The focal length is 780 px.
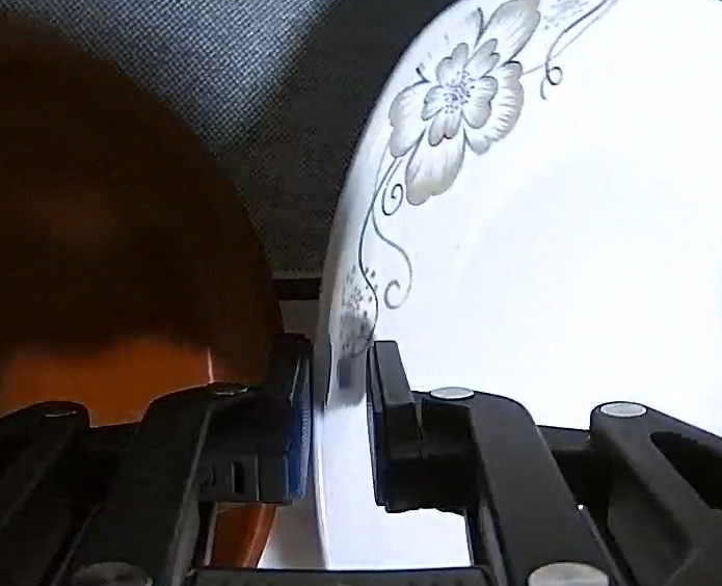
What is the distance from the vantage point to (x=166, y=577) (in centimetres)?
6.6

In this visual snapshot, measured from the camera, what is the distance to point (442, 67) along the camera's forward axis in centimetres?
15.3

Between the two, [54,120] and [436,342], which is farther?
[436,342]

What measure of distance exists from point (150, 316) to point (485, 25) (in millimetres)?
91

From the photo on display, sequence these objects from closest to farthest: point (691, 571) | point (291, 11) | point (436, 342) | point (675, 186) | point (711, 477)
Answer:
point (691, 571), point (711, 477), point (291, 11), point (436, 342), point (675, 186)

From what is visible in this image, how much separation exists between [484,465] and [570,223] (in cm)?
12.0

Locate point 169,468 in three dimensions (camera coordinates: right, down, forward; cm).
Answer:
(-2.1, 2.0, 8.5)

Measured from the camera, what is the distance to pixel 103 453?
93 millimetres

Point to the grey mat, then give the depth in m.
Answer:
(184, 9), 0.143 m

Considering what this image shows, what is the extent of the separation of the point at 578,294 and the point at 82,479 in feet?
0.476

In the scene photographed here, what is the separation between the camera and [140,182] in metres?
0.142

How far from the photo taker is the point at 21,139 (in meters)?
0.130

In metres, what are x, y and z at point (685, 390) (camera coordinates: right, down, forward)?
(0.100, 0.033, 0.230)

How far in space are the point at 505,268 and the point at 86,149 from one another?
0.102 metres

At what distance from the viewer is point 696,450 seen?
3.51 inches

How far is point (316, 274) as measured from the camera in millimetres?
166

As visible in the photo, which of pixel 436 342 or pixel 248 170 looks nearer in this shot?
pixel 248 170

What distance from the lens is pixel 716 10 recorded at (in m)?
0.183
